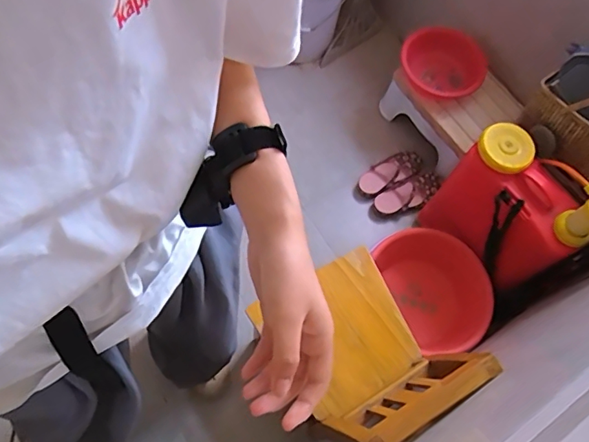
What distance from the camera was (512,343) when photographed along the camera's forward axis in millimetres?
1129

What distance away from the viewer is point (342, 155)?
1.634 m

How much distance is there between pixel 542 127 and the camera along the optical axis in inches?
46.30

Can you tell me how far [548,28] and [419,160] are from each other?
0.511m

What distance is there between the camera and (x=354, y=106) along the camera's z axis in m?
1.747

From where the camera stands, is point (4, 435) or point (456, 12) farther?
point (456, 12)

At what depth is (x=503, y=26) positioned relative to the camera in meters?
1.436

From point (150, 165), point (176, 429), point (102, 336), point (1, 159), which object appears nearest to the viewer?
point (1, 159)

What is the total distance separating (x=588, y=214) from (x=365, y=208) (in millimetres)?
648

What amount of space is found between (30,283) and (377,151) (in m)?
1.396

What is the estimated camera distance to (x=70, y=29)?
0.241 m

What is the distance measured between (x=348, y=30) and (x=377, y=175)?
0.586m

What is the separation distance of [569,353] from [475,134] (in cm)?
67.3

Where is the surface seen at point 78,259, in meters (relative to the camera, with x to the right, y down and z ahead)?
(-0.156, 0.028, 0.369)

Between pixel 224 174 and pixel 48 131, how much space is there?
5.36 inches

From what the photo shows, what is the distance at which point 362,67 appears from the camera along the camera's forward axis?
180.6 centimetres

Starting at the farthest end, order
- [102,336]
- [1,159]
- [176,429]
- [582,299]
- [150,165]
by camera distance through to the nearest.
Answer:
1. [176,429]
2. [582,299]
3. [102,336]
4. [150,165]
5. [1,159]

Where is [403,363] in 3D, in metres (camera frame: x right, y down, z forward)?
(0.235, 0.305, 1.078)

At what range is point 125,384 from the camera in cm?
62.8

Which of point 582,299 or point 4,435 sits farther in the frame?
point 4,435

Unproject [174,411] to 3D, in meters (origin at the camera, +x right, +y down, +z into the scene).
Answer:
(-0.298, 0.473, 1.265)

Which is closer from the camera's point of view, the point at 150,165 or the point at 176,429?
the point at 150,165

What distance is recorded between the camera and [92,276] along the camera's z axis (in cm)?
37.8
